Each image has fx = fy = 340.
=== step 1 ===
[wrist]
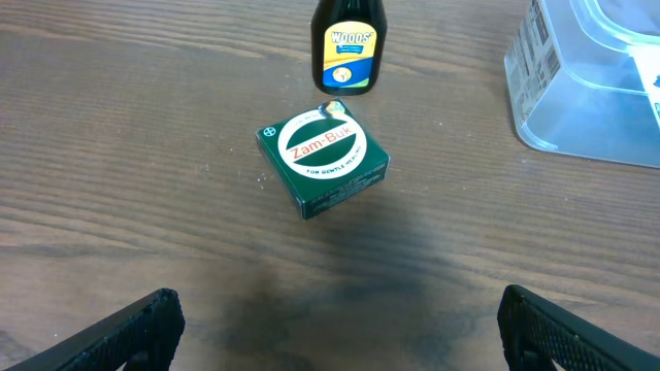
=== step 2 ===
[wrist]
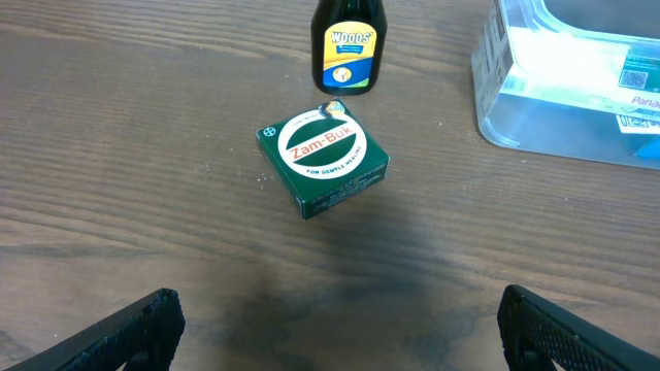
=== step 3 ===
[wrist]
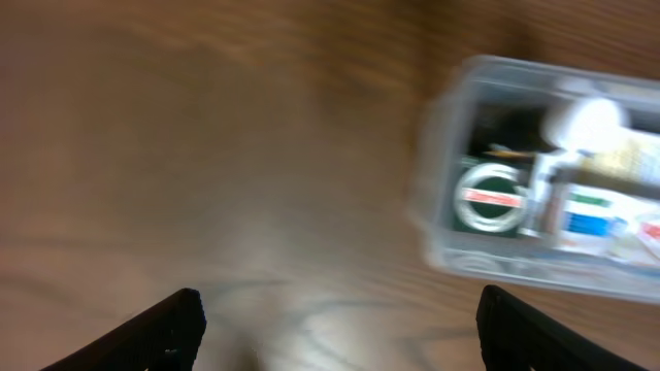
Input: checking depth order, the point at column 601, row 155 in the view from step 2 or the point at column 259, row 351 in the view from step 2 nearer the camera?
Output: The point at column 259, row 351 in the view from step 2
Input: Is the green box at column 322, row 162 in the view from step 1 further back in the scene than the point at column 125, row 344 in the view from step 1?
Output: Yes
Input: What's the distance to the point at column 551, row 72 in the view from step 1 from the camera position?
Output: 20.2 cm
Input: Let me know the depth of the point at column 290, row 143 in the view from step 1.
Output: 21.4 cm
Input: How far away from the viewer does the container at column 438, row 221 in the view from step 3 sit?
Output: 30.3 cm
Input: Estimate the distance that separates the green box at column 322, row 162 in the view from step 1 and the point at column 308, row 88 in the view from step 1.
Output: 9.5 cm
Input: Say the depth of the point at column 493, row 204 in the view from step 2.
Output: 22.4 cm
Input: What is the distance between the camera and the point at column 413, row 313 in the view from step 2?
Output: 18.7 cm
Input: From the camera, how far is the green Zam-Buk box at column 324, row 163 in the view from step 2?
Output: 20.7 cm
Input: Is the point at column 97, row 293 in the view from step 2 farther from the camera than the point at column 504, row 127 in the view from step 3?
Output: No
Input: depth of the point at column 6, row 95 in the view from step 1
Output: 26.2 cm
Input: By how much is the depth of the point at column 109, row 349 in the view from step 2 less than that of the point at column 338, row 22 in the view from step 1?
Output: 15.1 cm
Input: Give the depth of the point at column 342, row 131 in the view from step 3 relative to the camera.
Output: 29.2 cm
